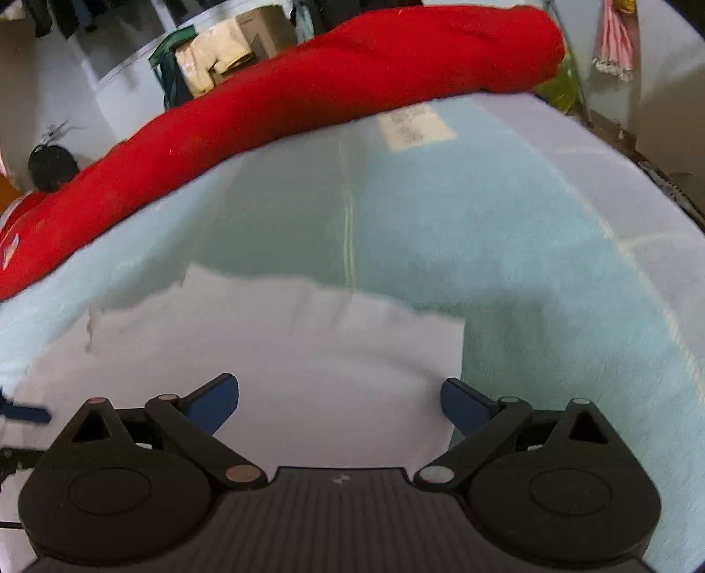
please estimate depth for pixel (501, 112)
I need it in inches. About 12.6 inches.
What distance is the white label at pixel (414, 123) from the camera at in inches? About 13.5 inches.
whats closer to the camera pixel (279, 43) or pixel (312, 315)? Pixel (312, 315).
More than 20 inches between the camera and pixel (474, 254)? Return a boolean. False
